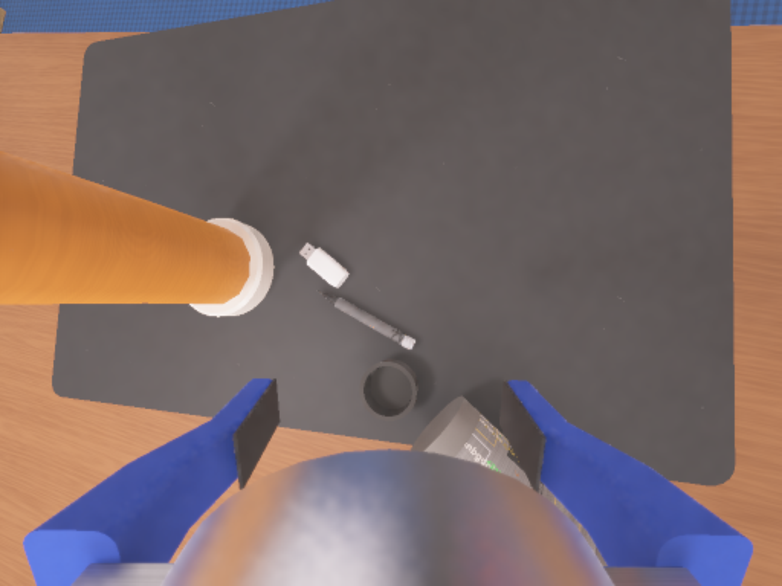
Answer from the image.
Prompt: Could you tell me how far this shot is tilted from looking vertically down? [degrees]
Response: 13 degrees

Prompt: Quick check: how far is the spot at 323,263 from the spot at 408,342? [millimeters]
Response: 100 mm

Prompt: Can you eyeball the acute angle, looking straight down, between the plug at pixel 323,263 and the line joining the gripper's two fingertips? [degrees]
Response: 39 degrees

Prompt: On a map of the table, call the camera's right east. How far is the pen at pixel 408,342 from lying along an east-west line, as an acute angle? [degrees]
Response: 29 degrees

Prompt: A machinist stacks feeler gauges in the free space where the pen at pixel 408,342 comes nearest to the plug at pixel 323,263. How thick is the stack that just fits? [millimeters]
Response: 7 mm

